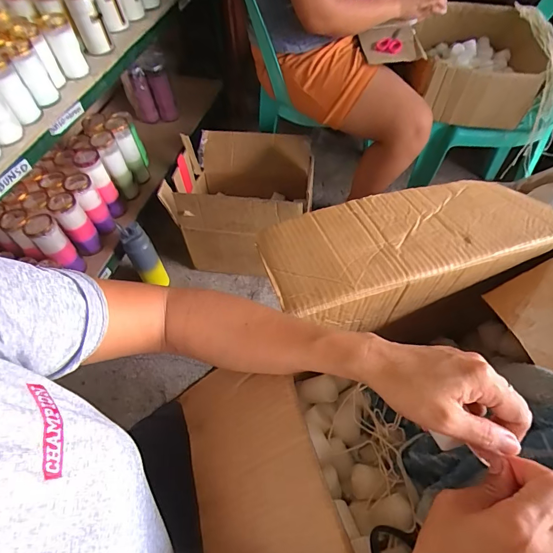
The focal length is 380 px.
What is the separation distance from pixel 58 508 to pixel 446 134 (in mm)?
1169

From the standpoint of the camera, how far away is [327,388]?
535mm

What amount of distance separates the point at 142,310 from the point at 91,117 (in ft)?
3.85

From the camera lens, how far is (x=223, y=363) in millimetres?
375

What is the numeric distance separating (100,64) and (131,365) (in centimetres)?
84.5

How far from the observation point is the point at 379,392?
0.30 metres

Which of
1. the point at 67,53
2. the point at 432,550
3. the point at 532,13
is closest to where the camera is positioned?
the point at 432,550

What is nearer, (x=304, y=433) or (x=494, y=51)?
(x=304, y=433)

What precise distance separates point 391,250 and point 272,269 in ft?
0.47

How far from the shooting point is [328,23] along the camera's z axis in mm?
915

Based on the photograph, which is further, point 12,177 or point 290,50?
point 290,50

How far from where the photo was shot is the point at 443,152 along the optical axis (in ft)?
3.62

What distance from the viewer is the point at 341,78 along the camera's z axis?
96.1 centimetres

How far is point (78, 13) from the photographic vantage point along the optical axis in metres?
0.98

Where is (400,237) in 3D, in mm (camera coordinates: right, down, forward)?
(150, -47, 463)

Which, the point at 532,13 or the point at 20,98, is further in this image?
the point at 532,13

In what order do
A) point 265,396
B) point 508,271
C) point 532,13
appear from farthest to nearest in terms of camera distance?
point 532,13
point 508,271
point 265,396

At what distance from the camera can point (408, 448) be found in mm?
466

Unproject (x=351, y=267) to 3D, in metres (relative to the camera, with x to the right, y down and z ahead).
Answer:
(0.085, -0.010, 0.435)

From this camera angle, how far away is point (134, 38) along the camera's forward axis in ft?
3.64

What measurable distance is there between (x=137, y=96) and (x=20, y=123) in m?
0.80

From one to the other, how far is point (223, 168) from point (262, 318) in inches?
41.25

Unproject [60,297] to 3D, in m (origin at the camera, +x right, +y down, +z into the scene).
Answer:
(-0.162, 0.016, 0.286)
